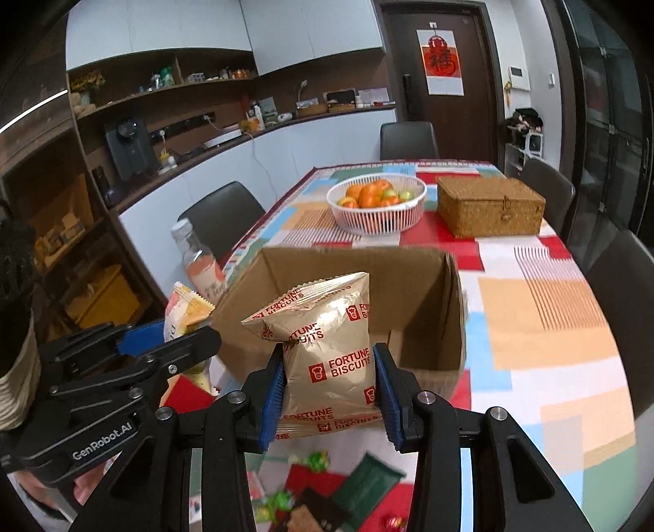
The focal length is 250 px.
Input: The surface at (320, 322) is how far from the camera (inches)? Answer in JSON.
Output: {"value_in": 3.9}
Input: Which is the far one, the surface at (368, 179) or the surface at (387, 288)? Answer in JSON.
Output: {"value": "surface at (368, 179)"}
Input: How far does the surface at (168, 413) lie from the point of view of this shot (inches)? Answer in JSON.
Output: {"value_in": 2.4}
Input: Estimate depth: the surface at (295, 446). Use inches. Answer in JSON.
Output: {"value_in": 10.0}
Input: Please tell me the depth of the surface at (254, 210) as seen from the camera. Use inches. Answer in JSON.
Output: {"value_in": 39.5}
